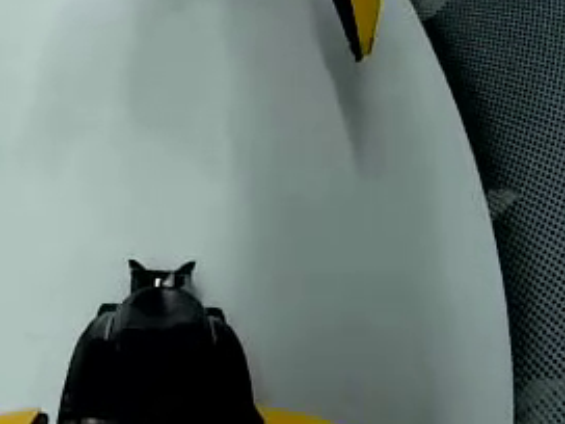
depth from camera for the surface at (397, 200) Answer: 8.9 inches
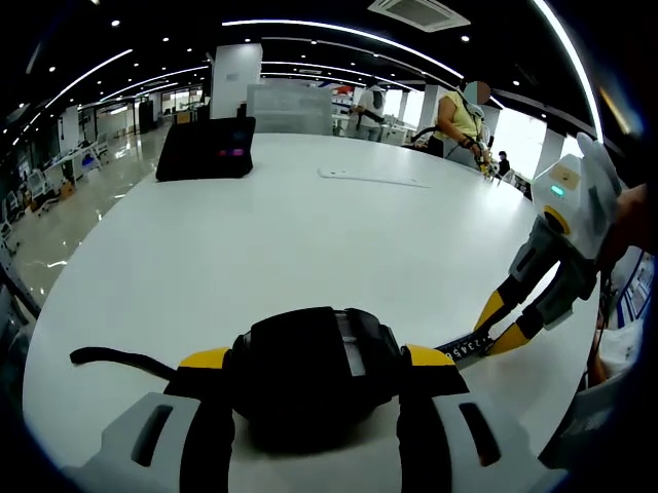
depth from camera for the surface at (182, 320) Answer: 6.3 inches
